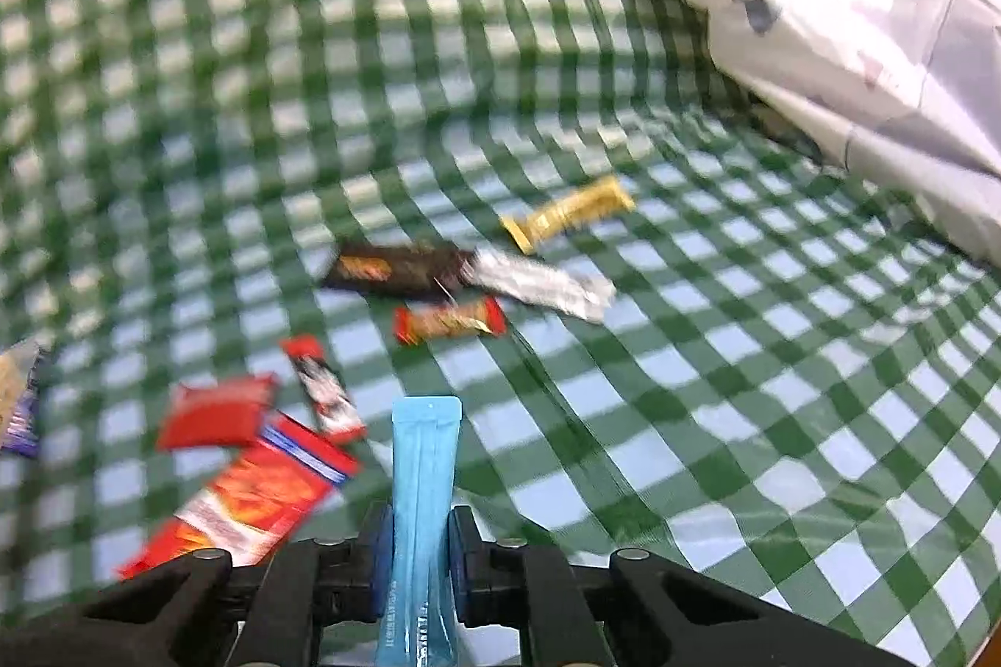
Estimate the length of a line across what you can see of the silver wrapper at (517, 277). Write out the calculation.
Actual size ≈ 10.7 cm
Endpoints: (468, 263), (610, 303)
Size in the image = sqrt((610 - 468)^2 + (303 - 263)^2) = 148 px
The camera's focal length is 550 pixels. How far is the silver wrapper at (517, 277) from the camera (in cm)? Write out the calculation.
Depth = focal length * actual size / size in the image = 550 * 10.7 / 148 = 39.8 cm
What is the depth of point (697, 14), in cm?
57.0
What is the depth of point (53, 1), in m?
0.36
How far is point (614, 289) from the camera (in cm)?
36.6
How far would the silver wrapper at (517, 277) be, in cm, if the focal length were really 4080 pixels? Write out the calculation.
Depth = focal length * actual size / size in the image = 4080 * 10.7 / 148 = 295.0 cm
